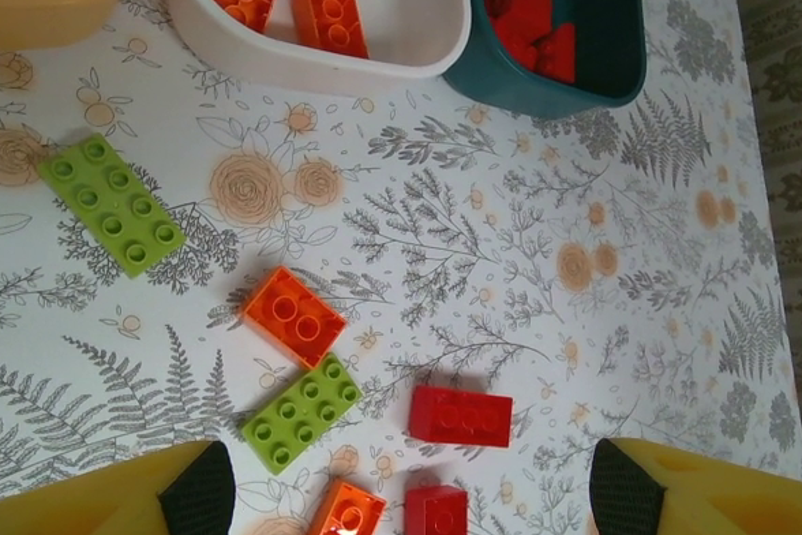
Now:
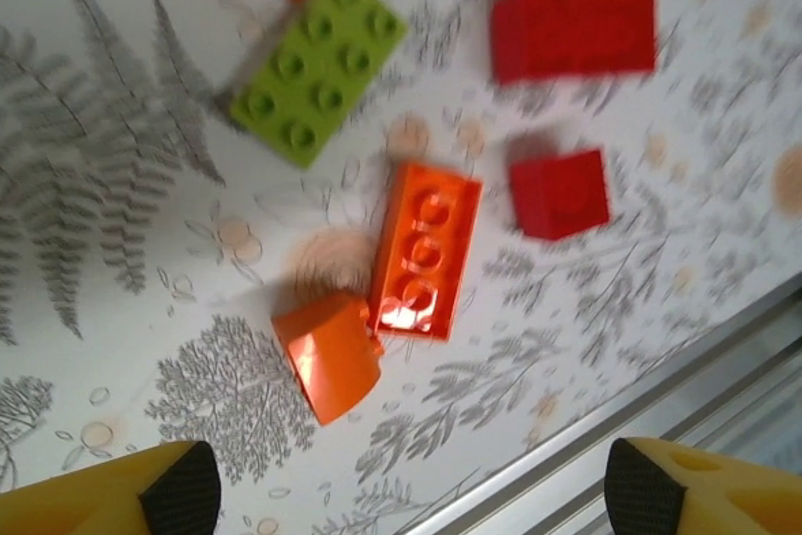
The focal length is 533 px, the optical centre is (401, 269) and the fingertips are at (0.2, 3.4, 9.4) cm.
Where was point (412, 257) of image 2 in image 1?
out of view
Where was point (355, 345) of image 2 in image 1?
out of view
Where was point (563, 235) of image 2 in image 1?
out of view
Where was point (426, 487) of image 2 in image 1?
out of view
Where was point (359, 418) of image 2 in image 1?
out of view
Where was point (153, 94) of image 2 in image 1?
[196, 410]
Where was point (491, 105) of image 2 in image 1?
[402, 446]
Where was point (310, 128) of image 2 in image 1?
[287, 450]
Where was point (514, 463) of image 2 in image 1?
out of view
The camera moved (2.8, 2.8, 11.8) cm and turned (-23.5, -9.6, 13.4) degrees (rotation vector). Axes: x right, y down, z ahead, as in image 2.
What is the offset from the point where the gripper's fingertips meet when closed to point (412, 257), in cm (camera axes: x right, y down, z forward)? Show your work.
In image 1: out of view, so can't triangulate
Estimated depth ≈ 19.7 cm
Right of the camera = (x − centre x) × depth / focal length = (412 − 401) × 19.7 / 533 = 0.4 cm
Down from the camera = (y − centre y) × depth / focal length = (257 − 269) × 19.7 / 533 = -0.4 cm
From the fingertips = (right, down, depth) − fingertips = (0.4, -0.4, 19.7) − (0.2, 3.4, 9.4) = (0.2, -3.8, 10.3) cm
Between the fingers? no
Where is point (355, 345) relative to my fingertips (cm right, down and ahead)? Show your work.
In image 1: out of view, so can't triangulate
Estimated depth ≈ 18.1 cm
Right of the camera = (x − centre x) × depth / focal length = (355 − 401) × 18.1 / 533 = -1.6 cm
Down from the camera = (y − centre y) × depth / focal length = (345 − 269) × 18.1 / 533 = 2.6 cm
From the fingertips = (right, down, depth) − fingertips = (-1.6, 2.6, 18.1) − (0.2, 3.4, 9.4) = (-1.8, -0.8, 8.7) cm
Between the fingers? no
